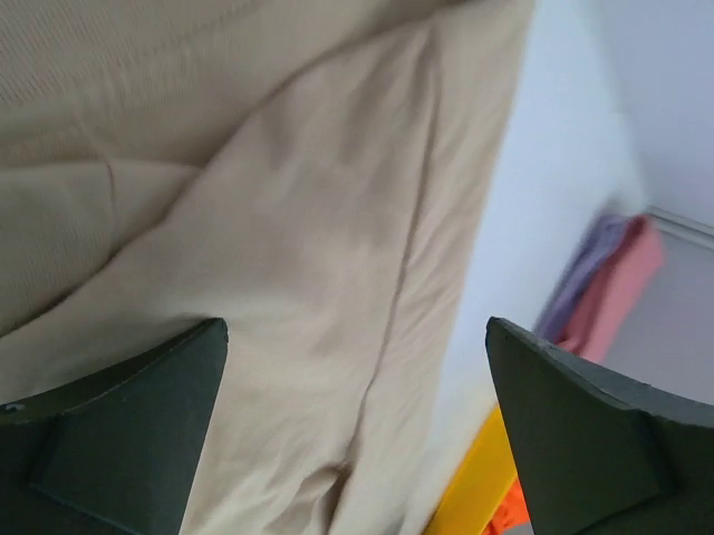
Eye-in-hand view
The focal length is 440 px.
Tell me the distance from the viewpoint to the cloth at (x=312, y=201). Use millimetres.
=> Approximately 160 millimetres
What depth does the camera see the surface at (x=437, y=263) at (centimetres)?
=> Approximately 24.1 centimetres
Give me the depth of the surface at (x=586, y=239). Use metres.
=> Approximately 0.487 metres
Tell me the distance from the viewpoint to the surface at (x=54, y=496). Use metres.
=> Approximately 0.066 metres
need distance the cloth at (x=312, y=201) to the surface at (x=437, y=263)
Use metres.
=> Approximately 0.103 metres
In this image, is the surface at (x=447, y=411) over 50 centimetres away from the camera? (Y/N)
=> N
